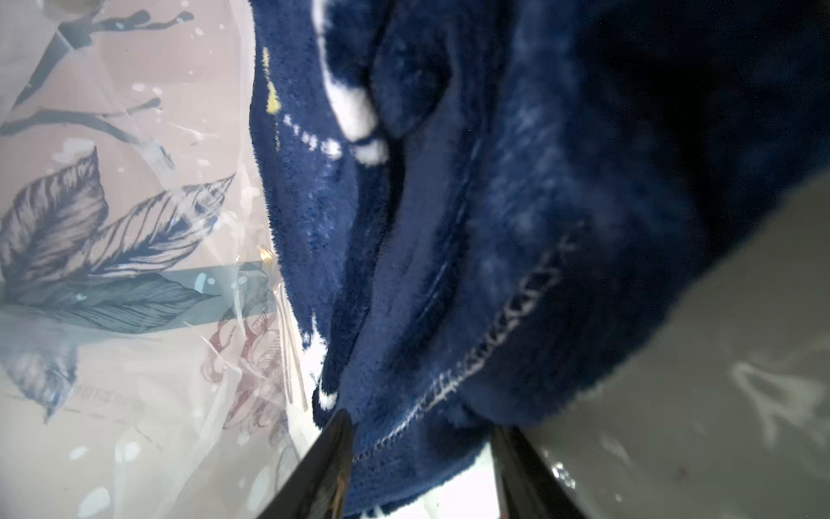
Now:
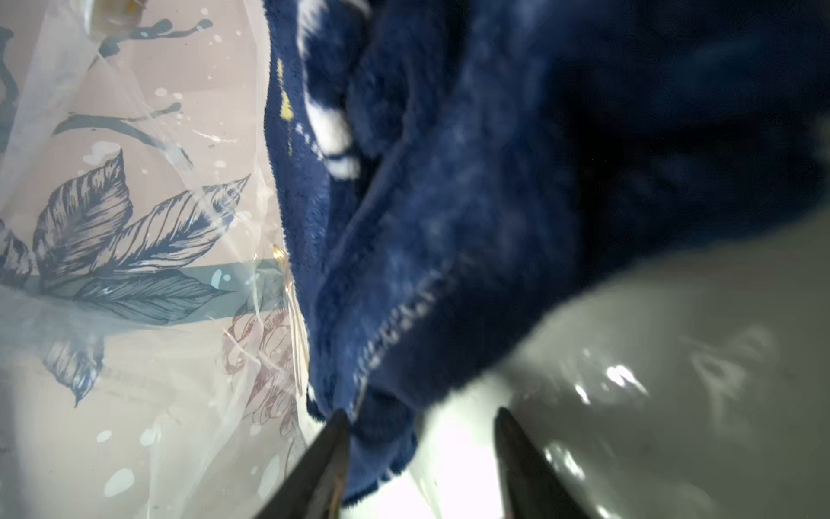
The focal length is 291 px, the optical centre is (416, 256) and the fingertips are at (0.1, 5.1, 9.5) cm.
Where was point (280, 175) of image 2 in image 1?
[267, 173]
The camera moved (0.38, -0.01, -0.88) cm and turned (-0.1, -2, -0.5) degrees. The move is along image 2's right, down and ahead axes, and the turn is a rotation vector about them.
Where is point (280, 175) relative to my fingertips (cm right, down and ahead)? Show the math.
Match in image 1: (267, 173)
Lens distortion: small
Without the rotation = (267, 173) rotated by (0.1, 2, 0.5) degrees = (280, 173)
Shift in y = 173 − 175 = -2 px, too small to triangulate
Depth ≈ 27.7 cm
Right of the camera ≈ -12.9 cm
Down from the camera ≈ -7.2 cm
From the fingertips = (right, down, depth) − fingertips = (-12.9, -7.2, 27.7) − (0.1, 5.1, 9.5) = (-13.0, -12.3, 18.2) cm
Between the fingers? no
